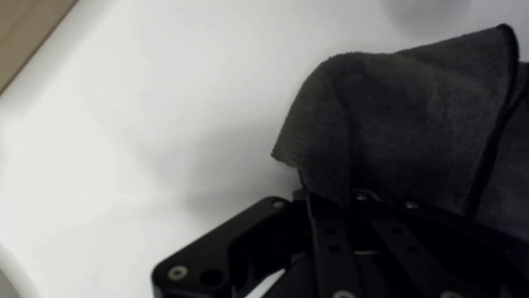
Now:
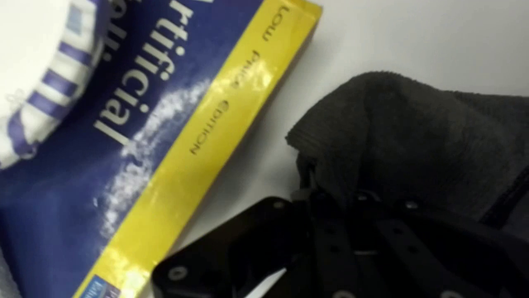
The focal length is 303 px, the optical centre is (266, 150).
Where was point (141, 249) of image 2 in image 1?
out of view
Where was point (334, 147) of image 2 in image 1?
moved
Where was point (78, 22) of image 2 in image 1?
out of view
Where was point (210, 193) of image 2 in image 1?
out of view
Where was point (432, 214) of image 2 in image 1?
on the gripper
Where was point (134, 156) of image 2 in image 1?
out of view
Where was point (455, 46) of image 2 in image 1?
out of view
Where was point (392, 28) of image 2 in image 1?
out of view
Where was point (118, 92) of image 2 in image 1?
out of view
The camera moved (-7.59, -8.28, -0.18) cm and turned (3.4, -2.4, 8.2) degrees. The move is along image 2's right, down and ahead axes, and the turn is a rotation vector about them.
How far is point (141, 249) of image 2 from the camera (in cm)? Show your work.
Same point in image 1: out of view, so can't triangulate
Depth ≈ 13.4 cm
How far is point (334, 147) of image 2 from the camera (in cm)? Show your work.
Same point in image 1: it moved, so can't triangulate
Depth ≈ 13.1 cm
